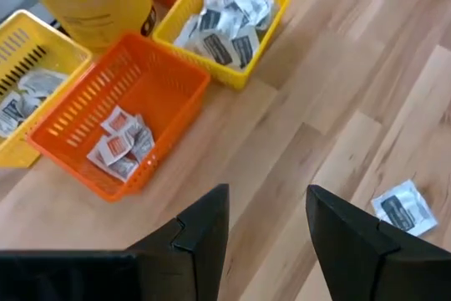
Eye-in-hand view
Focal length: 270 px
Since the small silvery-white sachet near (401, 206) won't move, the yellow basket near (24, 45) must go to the right in the image to meet it.
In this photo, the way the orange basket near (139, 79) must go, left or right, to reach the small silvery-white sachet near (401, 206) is right.
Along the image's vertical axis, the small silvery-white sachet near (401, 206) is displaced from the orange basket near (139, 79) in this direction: down.
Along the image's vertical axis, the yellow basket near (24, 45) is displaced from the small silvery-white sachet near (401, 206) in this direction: up.
